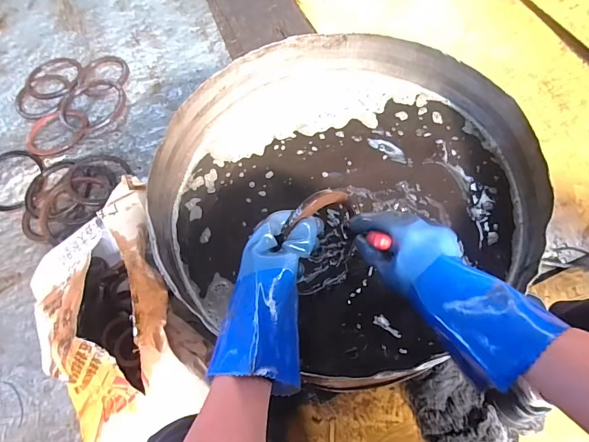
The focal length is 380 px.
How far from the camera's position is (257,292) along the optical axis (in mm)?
384

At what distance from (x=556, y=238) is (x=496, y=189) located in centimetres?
40.7

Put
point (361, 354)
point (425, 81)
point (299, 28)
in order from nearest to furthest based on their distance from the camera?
1. point (361, 354)
2. point (425, 81)
3. point (299, 28)

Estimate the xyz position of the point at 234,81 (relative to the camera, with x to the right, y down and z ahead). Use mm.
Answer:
(-103, -240, 649)

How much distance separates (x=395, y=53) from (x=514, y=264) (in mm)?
405

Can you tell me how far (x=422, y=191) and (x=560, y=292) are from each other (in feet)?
1.547

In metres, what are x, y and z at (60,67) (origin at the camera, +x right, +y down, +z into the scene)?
(-0.691, -0.452, 1.115)

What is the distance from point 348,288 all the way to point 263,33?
93.7 cm

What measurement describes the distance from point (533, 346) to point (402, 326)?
219 millimetres

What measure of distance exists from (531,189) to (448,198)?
0.392ft

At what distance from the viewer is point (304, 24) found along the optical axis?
116.7 centimetres

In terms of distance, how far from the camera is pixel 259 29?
1177mm

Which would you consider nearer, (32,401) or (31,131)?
(32,401)

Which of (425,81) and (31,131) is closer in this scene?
(425,81)

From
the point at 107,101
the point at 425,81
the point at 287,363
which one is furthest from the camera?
the point at 107,101

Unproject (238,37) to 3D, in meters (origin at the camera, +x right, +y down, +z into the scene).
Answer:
(-0.173, -0.560, 1.154)

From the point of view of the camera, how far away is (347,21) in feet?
4.044

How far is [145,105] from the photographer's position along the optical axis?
3.434ft

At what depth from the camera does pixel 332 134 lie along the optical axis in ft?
2.204

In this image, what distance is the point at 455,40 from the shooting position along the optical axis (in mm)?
1091

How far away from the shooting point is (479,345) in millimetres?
343

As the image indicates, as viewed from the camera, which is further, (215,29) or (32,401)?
(215,29)

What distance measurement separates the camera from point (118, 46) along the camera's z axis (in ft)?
3.744
